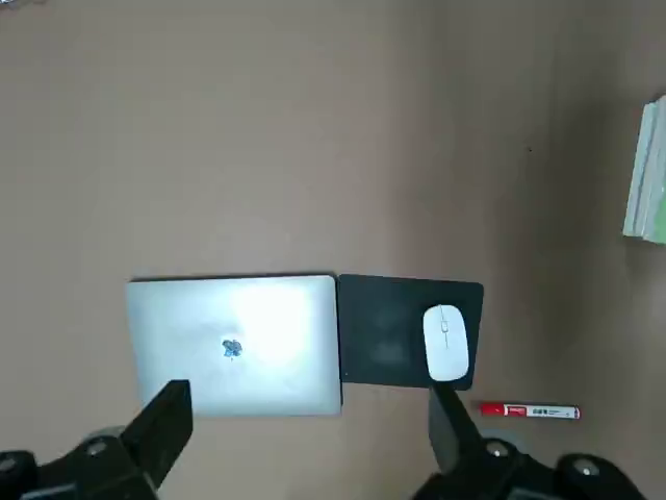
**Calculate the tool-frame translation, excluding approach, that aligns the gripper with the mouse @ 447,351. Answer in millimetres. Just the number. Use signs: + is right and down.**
159, 133

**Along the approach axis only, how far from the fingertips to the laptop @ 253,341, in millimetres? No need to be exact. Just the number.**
415

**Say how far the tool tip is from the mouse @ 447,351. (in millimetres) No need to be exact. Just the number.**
445

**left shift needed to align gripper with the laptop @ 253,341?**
Yep

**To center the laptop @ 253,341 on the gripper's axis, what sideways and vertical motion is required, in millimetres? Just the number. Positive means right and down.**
-117, 127

